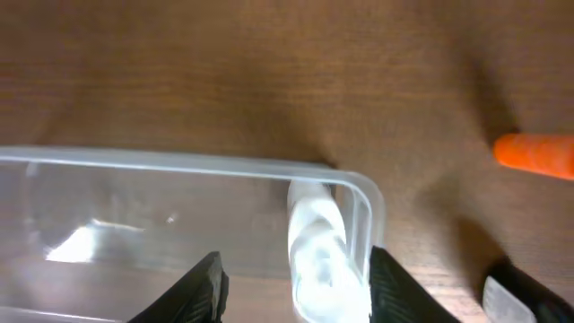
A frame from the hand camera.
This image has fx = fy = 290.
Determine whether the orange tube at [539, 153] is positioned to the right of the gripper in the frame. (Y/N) Y
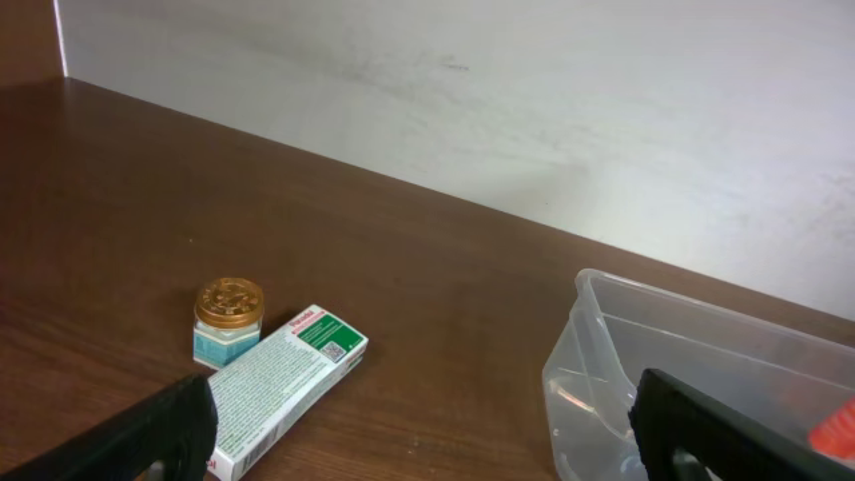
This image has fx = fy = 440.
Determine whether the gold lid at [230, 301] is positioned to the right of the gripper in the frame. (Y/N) N
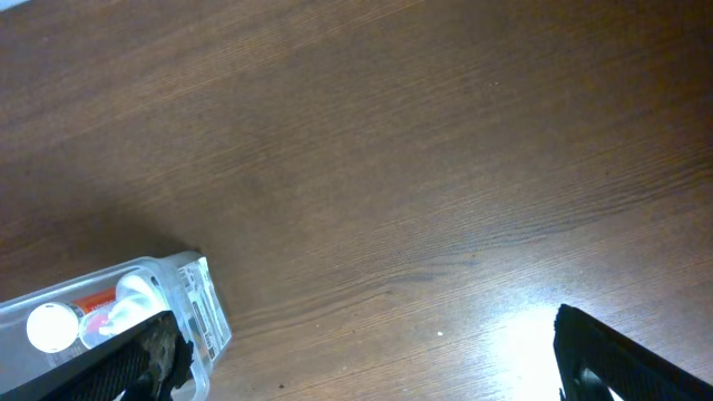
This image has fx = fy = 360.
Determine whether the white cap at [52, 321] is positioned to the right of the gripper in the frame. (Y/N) N
